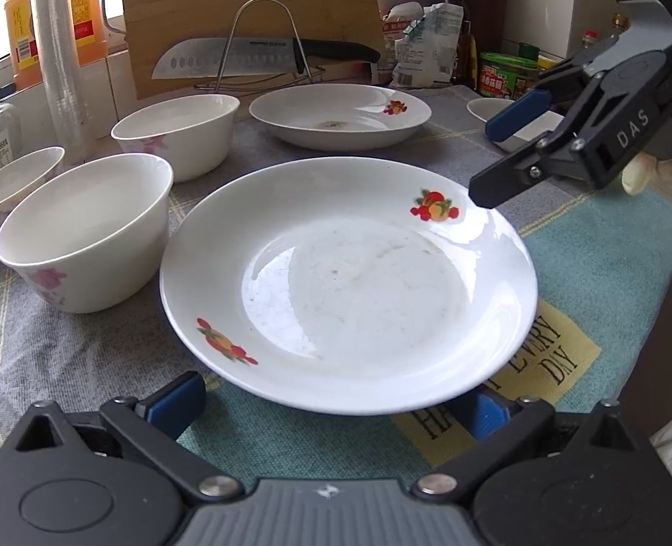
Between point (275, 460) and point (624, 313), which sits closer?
point (275, 460)

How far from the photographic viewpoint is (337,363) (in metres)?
0.152

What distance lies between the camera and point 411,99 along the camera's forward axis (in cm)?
38.0

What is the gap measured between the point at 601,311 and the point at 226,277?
21.7 centimetres

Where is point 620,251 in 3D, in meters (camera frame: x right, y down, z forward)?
(0.227, -0.020, 0.234)

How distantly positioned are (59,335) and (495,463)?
20.7 centimetres

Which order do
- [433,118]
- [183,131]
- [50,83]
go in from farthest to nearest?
1. [433,118]
2. [50,83]
3. [183,131]

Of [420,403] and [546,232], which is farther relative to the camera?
[546,232]

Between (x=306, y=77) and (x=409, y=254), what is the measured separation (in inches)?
13.38

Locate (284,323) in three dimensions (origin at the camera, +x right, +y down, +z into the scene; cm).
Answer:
(-2.4, 2.3, 17.0)

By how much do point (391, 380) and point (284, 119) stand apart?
0.314 m

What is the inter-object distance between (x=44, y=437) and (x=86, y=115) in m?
0.414

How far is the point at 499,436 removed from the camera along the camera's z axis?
0.074 meters

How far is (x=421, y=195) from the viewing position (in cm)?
23.1

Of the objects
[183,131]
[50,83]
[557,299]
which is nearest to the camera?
[557,299]

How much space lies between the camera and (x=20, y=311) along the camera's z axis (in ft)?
0.559

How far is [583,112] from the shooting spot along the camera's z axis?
123 mm

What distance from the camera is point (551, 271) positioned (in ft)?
0.693

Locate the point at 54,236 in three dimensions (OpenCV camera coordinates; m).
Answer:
(-0.173, -0.025, 0.182)

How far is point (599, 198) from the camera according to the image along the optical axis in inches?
11.81

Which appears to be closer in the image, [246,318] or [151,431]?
[151,431]

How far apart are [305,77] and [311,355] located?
40.2cm

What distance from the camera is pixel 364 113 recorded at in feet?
1.316
